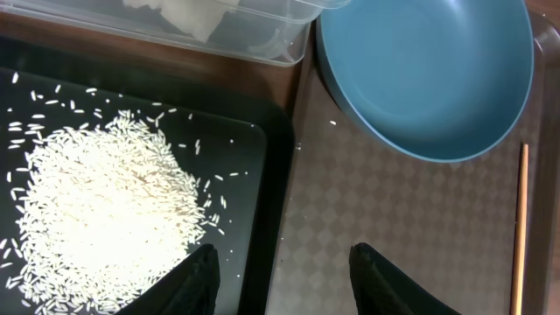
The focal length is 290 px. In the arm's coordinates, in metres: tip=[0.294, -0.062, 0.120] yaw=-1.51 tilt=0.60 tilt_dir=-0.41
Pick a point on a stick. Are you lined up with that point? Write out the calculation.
Stick: at (523, 166)
Going straight down, the gripper lands at: (231, 213)
Gap right in the picture ≈ 0.305 m
Gap up in the picture ≈ 0.041 m
Picture right, in the arm's axes = (cos(yaw), sin(yaw)) = (cos(-1.51), sin(-1.51)) = (0.061, -0.998)
Picture up, in the arm's axes = (-sin(yaw), cos(yaw)) = (0.998, 0.061)
Move = gap right * picture right + gap up * picture up = 0.305 * (0.061, -0.998) + 0.041 * (0.998, 0.061) = (0.060, -0.302) m
New position = tip + move = (0.294, -0.062) + (0.060, -0.302) = (0.354, -0.364) m
Distance to move = sqrt(0.060^2 + (-0.302)^2) = 0.308 m
Lined up (within 0.02 m)? 0.308 >= 0.02, so no
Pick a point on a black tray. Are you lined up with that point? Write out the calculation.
Black tray: at (241, 118)
Going straight down, the gripper lands at: (231, 213)
Gap right in the picture ≈ 0.006 m
Gap up in the picture ≈ 0.073 m
Picture right, in the arm's axes = (cos(yaw), sin(yaw)) = (cos(-1.51), sin(-1.51)) = (0.061, -0.998)
Picture up, in the arm's axes = (-sin(yaw), cos(yaw)) = (0.998, 0.061)
Move = gap right * picture right + gap up * picture up = 0.006 * (0.061, -0.998) + 0.073 * (0.998, 0.061) = (0.073, -0.002) m
New position = tip + move = (0.294, -0.062) + (0.073, -0.002) = (0.367, -0.064) m
Distance to move = sqrt(0.073^2 + (-0.002)^2) = 0.073 m
Lined up (within 0.02 m)? 0.073 >= 0.02, so no
